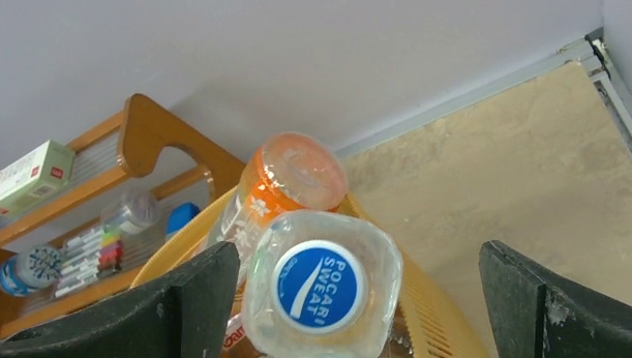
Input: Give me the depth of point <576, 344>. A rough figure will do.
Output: approx. 77 mm
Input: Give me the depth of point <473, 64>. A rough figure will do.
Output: approx. 624 mm
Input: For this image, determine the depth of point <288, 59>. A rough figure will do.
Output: approx. 590 mm
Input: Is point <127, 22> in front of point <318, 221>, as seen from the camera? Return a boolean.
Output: false
